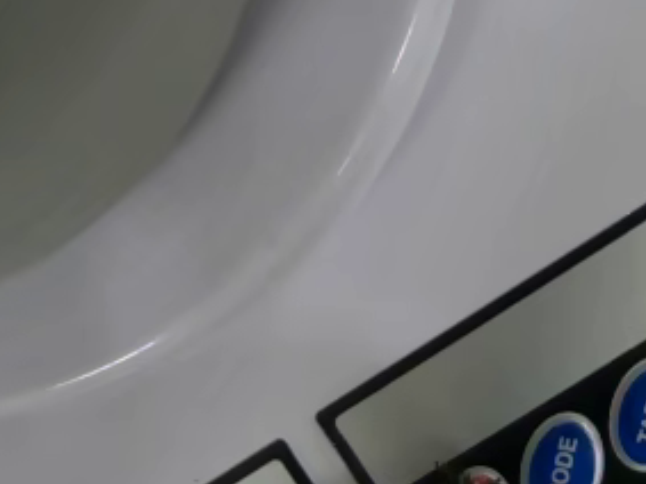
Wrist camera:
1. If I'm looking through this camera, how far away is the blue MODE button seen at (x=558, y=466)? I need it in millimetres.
The camera is separated from the blue MODE button seen at (x=558, y=466) by 95 mm.
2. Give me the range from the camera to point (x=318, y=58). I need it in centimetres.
Seen from the camera, point (x=318, y=58) lies at a depth of 9.2 cm.
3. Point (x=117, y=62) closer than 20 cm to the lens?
Yes
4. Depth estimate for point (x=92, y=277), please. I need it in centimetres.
The camera is separated from point (x=92, y=277) by 10.0 cm.
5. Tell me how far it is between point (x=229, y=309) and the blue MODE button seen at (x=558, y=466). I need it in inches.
The blue MODE button seen at (x=558, y=466) lies at a distance from point (x=229, y=309) of about 1.9 in.
